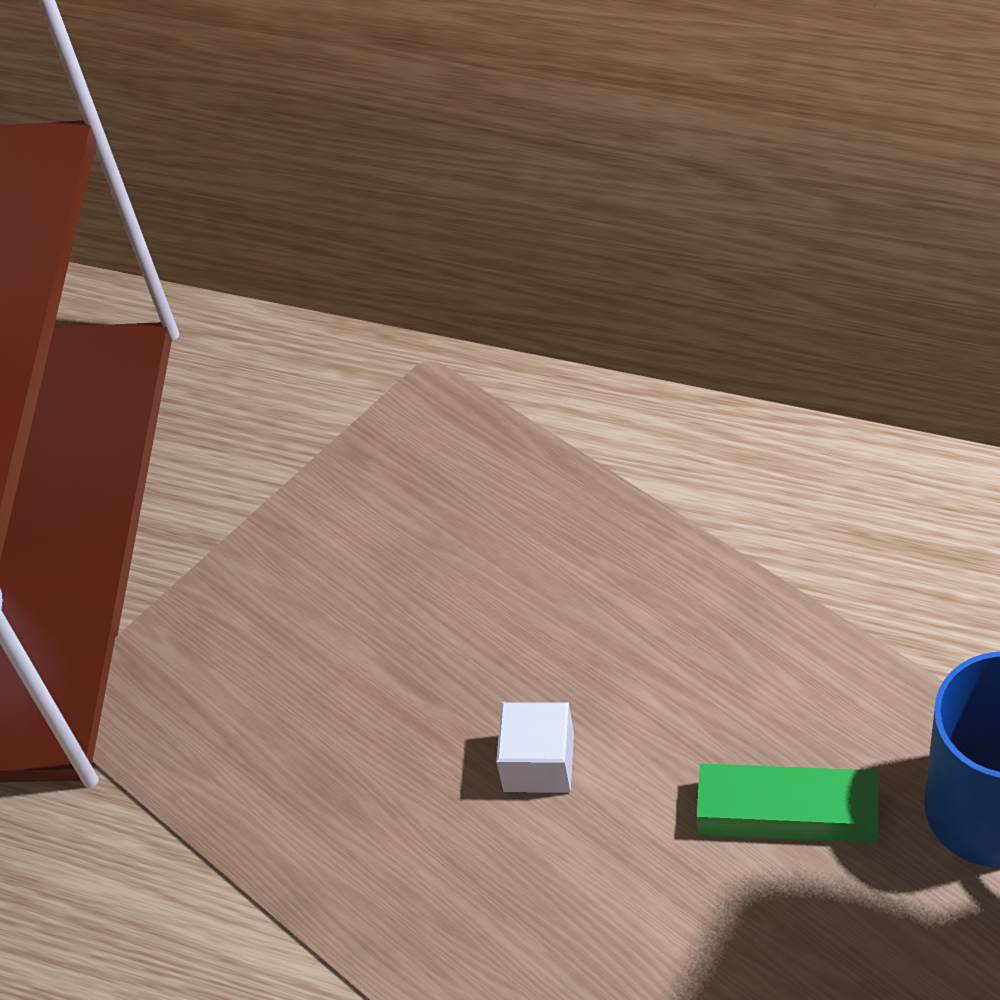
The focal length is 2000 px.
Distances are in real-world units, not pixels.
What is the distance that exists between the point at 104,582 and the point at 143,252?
22.0 cm

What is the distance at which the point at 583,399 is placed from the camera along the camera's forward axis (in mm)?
1290

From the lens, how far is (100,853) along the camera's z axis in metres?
1.135

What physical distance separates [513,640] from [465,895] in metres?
0.164

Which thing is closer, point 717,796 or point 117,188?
point 717,796

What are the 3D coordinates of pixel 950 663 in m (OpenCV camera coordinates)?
(0.257, 0.093, 1.143)

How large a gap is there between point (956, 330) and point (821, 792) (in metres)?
0.458

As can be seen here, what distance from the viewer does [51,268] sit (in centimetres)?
113.6

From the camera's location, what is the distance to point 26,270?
1.137 metres

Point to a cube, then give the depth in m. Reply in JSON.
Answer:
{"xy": [535, 747], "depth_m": 1.096}

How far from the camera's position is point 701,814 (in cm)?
107.8

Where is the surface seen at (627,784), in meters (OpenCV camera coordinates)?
(0.071, 0.159, 1.119)

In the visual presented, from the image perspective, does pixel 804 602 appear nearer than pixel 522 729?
No

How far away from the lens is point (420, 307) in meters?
1.606

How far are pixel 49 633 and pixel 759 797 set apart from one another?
44.0 centimetres

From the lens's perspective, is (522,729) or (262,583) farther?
(262,583)

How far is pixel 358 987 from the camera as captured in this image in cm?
106.6

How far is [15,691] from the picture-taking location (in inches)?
46.88
